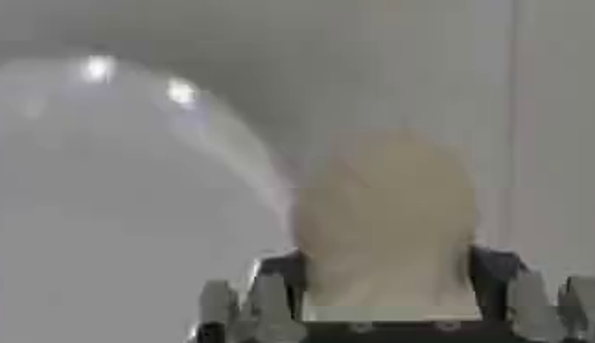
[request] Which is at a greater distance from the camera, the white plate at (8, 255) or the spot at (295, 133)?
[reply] It's the spot at (295, 133).
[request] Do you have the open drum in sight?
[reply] No
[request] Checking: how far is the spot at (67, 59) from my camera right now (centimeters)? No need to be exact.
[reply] That's 38 cm.
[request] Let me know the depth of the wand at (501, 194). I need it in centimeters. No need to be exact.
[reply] This photo doesn't show any wand.
